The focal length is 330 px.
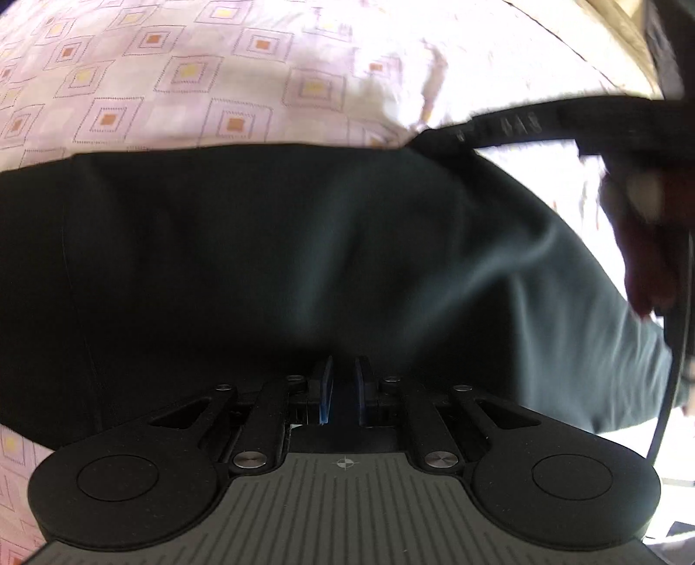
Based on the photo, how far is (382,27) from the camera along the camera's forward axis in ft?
0.66

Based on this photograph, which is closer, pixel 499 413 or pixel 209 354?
pixel 499 413

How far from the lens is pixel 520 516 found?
0.134ft

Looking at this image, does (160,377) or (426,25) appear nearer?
(160,377)

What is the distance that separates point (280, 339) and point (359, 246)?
5.9 centimetres

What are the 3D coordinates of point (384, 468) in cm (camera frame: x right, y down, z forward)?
(0.8, 3.6, 5.9)

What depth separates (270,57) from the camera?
0.17 metres

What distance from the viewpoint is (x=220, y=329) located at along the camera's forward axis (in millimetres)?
139

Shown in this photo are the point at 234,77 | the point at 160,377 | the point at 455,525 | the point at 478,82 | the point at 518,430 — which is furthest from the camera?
the point at 478,82

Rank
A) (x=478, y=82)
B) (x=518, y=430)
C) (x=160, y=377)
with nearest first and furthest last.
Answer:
(x=518, y=430) < (x=160, y=377) < (x=478, y=82)

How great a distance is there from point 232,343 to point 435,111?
7.68 inches

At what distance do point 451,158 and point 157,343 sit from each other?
0.623 ft

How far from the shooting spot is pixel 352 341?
5.95 inches

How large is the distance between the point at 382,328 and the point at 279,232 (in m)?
0.07

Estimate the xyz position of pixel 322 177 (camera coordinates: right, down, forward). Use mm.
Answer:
(-11, -57, 156)

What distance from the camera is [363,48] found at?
0.623 ft

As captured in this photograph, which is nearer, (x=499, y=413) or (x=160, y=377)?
(x=499, y=413)

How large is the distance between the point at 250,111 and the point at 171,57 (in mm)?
79

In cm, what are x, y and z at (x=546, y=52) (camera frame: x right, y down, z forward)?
(29.5, -34.9, 30.6)

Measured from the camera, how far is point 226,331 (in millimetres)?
140

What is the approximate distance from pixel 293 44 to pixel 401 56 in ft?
0.27

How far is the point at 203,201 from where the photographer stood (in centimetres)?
14.0

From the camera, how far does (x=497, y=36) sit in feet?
0.86
